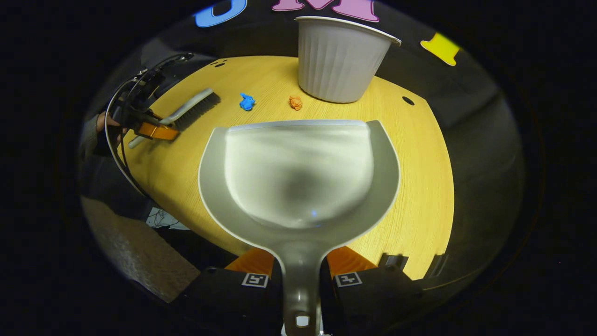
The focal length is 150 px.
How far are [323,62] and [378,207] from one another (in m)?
0.298

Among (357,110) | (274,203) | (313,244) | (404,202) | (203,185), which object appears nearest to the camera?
(313,244)

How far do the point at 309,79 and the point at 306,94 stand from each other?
0.194 feet

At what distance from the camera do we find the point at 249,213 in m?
0.153

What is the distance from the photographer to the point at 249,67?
436 mm

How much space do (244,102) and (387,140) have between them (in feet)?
0.990

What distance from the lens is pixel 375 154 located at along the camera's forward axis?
0.159 metres

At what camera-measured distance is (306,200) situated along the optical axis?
15.9 centimetres

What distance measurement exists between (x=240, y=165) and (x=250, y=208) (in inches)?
2.41

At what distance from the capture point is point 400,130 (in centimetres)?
30.0

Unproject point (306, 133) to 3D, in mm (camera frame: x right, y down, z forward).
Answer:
(9, -46, 172)

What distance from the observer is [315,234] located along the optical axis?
5.10 inches

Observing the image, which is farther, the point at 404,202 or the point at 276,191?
the point at 404,202

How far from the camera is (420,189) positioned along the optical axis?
229mm

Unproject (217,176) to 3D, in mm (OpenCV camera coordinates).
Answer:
(-95, 11, 156)

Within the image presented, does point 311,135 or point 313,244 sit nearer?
point 313,244

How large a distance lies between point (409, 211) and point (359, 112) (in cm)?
27.6

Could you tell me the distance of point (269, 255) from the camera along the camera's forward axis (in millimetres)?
100

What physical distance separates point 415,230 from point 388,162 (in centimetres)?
19.4

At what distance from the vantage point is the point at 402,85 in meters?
0.414

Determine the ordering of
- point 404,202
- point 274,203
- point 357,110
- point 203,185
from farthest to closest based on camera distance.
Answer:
point 357,110, point 404,202, point 274,203, point 203,185

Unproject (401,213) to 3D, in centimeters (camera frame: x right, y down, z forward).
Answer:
(18.6, 9.2, 21.0)
